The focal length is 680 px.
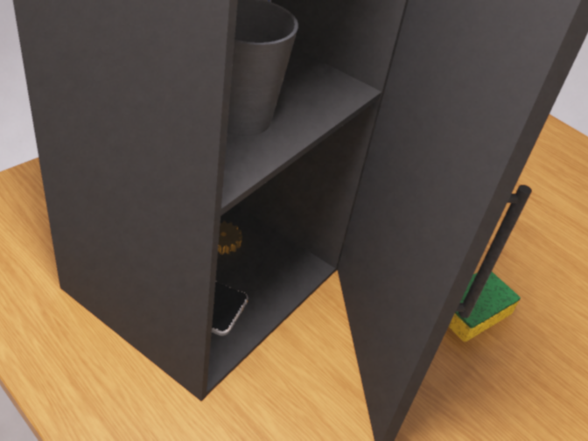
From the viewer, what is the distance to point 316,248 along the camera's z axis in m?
0.961

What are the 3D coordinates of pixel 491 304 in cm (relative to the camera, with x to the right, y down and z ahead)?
(26.3, 11.3, 91.1)

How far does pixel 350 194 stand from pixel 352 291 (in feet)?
0.415

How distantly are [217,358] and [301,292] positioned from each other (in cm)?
15.5

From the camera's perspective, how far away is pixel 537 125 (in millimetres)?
457

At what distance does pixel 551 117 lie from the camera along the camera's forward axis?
4.374ft

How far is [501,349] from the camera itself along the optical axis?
90.5cm

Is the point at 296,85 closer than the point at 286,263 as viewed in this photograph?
Yes

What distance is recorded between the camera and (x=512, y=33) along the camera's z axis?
0.473 m

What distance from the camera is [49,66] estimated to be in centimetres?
62.3

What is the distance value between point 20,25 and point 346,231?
18.59 inches

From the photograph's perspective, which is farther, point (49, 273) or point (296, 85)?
point (49, 273)

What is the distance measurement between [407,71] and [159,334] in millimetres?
394

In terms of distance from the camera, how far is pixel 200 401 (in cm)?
79.0

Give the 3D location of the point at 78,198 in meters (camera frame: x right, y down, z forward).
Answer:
(-0.229, -0.024, 0.721)

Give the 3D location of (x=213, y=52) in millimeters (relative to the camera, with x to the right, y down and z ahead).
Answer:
(-57, -119, 481)

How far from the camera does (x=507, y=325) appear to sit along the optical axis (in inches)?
36.89

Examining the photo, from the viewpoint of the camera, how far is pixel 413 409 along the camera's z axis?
82.2 centimetres

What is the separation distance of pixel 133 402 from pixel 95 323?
12.4cm

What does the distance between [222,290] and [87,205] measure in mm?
241
